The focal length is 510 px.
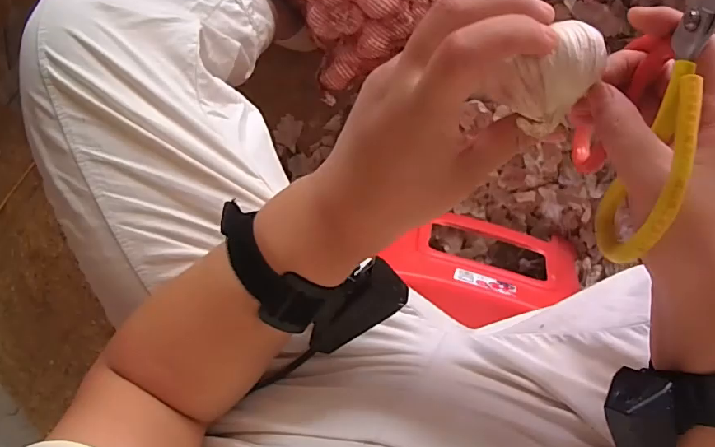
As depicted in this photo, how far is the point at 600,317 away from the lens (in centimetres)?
33.9

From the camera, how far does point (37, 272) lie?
0.957 m

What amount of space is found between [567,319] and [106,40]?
0.409m

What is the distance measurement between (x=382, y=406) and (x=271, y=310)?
3.84 inches

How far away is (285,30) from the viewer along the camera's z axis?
2.271ft

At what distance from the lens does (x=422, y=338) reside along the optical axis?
0.359 m

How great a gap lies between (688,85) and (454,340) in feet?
0.817

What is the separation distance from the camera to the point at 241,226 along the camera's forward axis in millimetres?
290

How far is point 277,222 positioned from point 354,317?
0.274 ft

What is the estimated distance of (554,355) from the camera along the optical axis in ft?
1.102

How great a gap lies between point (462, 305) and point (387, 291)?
0.442 feet

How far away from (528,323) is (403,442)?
0.138 m

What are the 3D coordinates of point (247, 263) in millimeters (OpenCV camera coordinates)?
(-61, 22, 276)

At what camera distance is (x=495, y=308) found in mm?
422

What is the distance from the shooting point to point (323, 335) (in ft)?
1.065

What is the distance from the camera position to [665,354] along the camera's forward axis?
22.4 centimetres

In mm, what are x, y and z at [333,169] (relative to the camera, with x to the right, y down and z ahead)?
(-12, -27, 250)

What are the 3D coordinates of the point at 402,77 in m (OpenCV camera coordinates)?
(0.018, -0.063, 0.211)
